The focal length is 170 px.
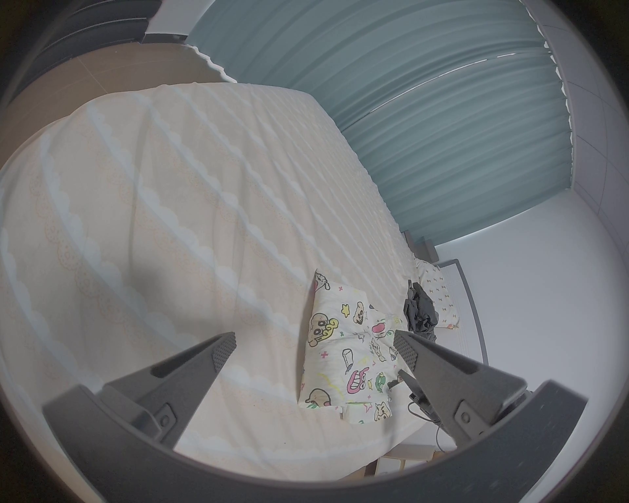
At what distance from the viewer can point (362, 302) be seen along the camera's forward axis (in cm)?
30.7

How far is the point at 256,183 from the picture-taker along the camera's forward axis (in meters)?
0.247

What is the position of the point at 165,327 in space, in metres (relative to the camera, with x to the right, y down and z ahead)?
(-0.120, 0.061, 0.103)

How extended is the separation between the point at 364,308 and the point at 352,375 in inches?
5.42

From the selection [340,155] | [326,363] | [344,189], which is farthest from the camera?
[340,155]

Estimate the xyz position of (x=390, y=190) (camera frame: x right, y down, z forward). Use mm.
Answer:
(730, -583, 1474)

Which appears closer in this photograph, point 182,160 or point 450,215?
point 182,160

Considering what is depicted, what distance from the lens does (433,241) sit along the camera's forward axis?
1850 millimetres

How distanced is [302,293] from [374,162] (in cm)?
145.0

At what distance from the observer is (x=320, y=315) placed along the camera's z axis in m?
0.217

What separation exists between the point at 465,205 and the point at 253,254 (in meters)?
2.070

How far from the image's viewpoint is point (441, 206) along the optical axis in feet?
4.781

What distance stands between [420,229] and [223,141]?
205.8 centimetres

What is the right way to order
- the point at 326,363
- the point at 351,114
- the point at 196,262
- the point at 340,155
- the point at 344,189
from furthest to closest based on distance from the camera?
the point at 351,114 > the point at 340,155 > the point at 344,189 > the point at 326,363 > the point at 196,262

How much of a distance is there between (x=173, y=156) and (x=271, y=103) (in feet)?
1.295

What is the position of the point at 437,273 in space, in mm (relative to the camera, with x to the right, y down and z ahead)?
(1245, 215, 1474)

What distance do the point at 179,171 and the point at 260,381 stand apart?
0.818 ft

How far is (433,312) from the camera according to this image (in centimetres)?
73.4

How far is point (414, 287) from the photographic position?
2.876 feet

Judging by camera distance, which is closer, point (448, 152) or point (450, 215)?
point (448, 152)

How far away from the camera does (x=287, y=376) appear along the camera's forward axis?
173 mm

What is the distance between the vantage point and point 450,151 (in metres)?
1.058

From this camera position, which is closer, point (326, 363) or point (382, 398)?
point (326, 363)
